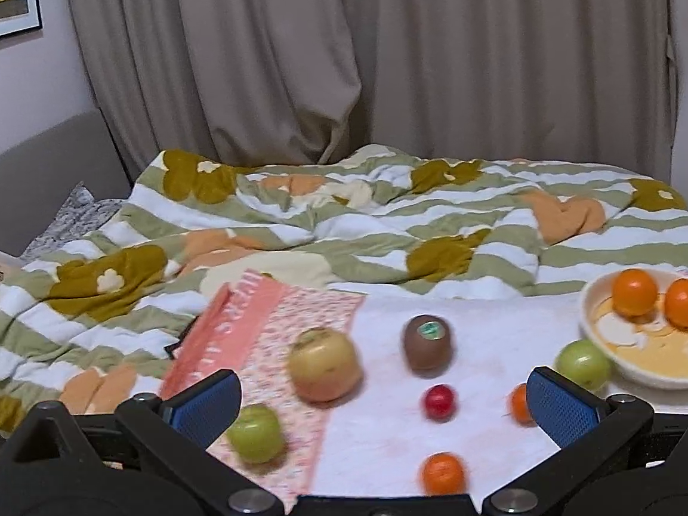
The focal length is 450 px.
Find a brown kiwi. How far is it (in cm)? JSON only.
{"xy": [428, 342], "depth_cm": 43.0}
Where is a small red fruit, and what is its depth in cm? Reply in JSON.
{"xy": [438, 402], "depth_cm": 38.3}
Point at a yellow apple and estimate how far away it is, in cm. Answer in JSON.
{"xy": [324, 363], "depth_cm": 39.9}
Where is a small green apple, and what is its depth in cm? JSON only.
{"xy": [256, 433], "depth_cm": 34.6}
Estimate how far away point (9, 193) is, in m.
0.982
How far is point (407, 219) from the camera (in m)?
1.118
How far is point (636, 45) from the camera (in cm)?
121.3
